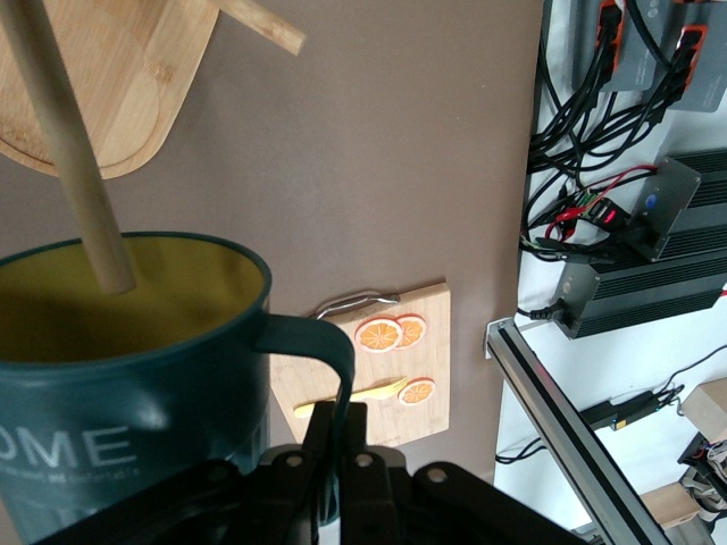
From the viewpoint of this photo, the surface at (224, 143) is 361 millimetres away.
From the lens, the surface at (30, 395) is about 91 millimetres away.
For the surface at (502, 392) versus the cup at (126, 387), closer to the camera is the cup at (126, 387).
